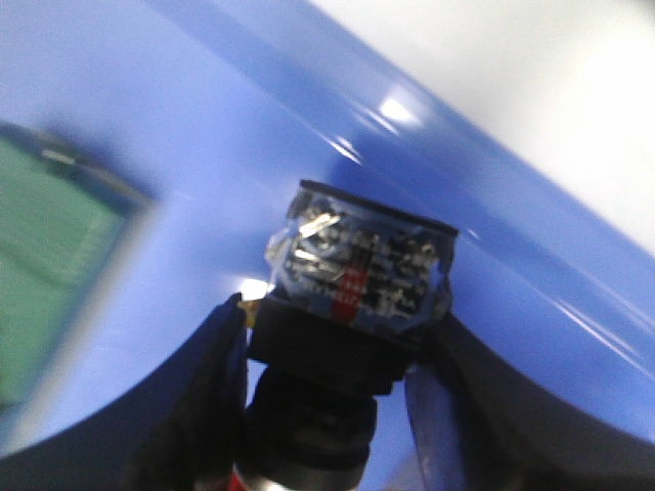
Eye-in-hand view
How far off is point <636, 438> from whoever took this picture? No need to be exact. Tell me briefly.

Roughly 7 centimeters.

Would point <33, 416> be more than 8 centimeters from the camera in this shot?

Yes

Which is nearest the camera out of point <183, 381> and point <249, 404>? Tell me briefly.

Looks like point <183, 381>.

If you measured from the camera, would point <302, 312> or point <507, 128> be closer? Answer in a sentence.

Point <302, 312> is nearer.

